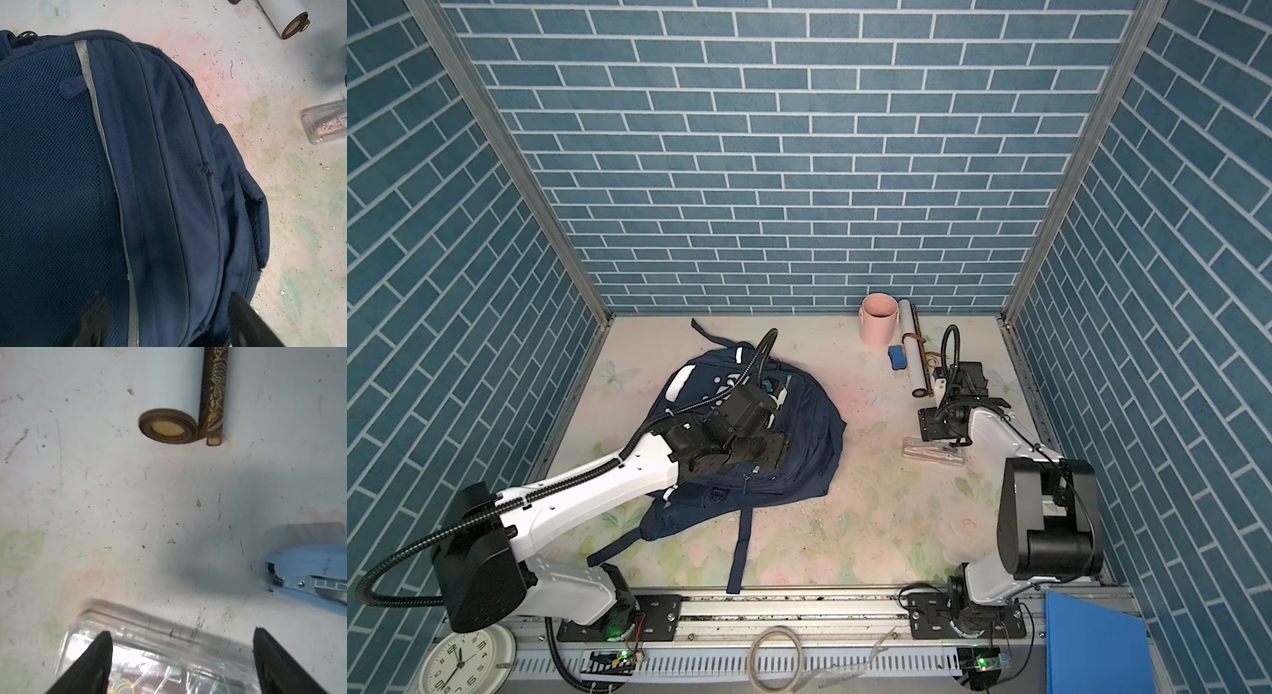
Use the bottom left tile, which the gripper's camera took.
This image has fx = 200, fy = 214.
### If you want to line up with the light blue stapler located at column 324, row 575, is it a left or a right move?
The answer is right.

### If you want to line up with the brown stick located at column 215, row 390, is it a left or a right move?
The answer is right.

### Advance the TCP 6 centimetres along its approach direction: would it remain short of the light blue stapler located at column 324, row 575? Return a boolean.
false

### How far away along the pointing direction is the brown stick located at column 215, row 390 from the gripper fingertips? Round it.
About 9 centimetres along the axis.

